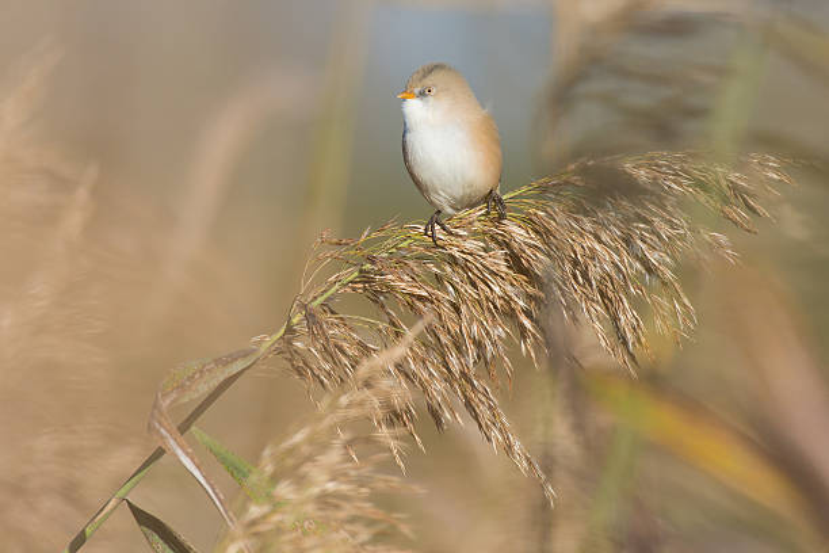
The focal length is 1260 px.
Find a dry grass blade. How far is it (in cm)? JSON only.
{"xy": [188, 391], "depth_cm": 60.0}
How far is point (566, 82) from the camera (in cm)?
67.3
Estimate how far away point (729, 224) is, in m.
0.703
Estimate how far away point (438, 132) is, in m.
1.065
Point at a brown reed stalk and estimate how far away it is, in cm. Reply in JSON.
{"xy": [503, 288], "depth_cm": 71.8}
